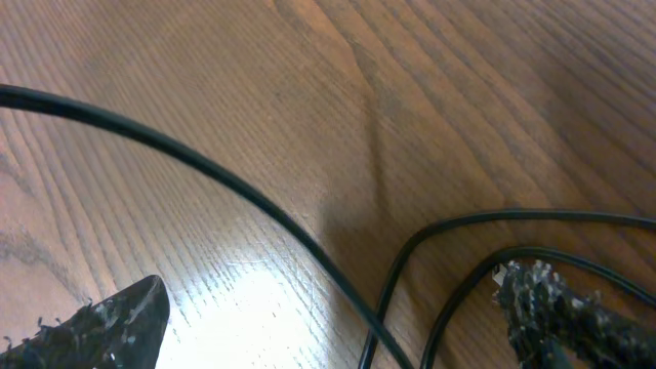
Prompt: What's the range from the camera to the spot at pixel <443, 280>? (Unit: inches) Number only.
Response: 5.8

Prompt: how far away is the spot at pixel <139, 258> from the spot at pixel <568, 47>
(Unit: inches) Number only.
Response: 9.5

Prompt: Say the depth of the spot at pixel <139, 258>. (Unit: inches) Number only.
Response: 6.9

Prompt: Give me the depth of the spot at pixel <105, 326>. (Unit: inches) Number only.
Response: 2.8

